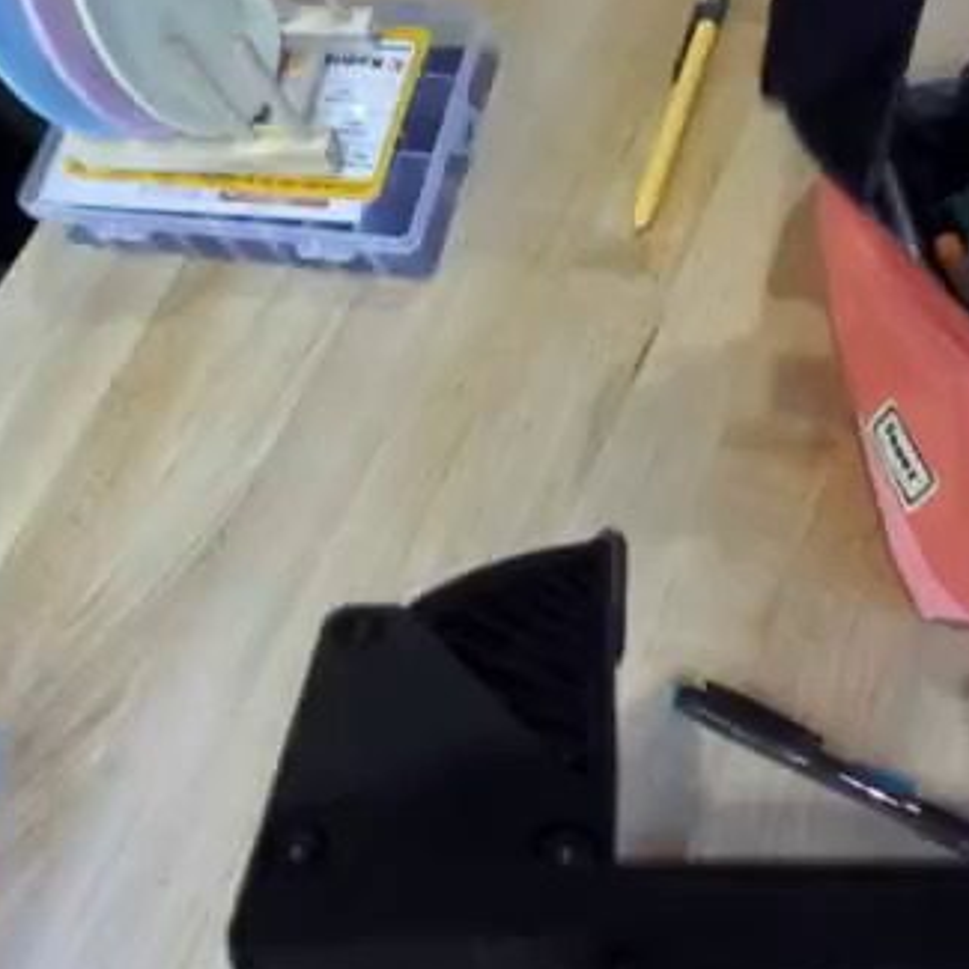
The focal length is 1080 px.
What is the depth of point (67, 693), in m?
0.442
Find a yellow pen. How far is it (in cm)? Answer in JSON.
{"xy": [705, 25], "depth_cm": 50.9}
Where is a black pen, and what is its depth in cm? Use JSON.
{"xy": [749, 723], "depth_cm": 39.0}
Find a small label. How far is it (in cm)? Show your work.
Pixel: (910, 475)
Opposite edges: (877, 414), (923, 498)
Apparent size = sqrt((923 - 877)^2 + (498 - 414)^2) = 96 px
Actual size: about 3.6 cm
Depth = focal length * actual size / apparent size = 1080 * 3.6 / 96 = 40.5 cm
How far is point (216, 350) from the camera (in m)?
0.493
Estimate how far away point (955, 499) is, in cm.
36.4
